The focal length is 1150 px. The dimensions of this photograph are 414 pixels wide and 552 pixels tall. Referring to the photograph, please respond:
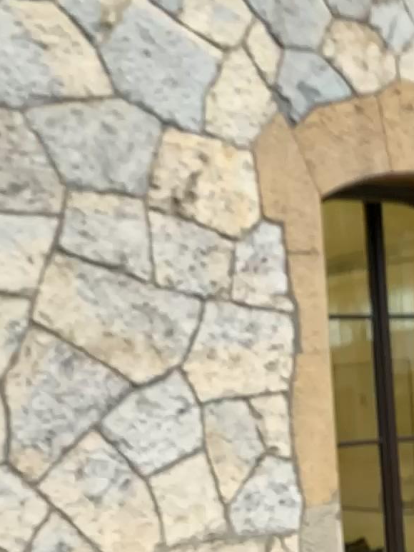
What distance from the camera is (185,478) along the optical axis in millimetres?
4568

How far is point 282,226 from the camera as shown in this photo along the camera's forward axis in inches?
195

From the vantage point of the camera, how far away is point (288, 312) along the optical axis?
492cm

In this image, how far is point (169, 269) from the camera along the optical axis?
4.64m

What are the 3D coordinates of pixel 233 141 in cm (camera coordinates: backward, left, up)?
(-489, -12, 57)

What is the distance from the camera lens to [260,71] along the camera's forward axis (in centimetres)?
500

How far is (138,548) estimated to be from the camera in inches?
173

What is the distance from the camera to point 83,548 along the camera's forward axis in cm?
428

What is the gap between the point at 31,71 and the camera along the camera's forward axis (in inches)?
173

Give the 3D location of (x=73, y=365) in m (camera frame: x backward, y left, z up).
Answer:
(-4.36, 0.50, -0.34)

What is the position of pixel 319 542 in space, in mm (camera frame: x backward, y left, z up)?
(-4863, -481, -1136)

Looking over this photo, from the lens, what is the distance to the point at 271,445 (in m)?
4.82
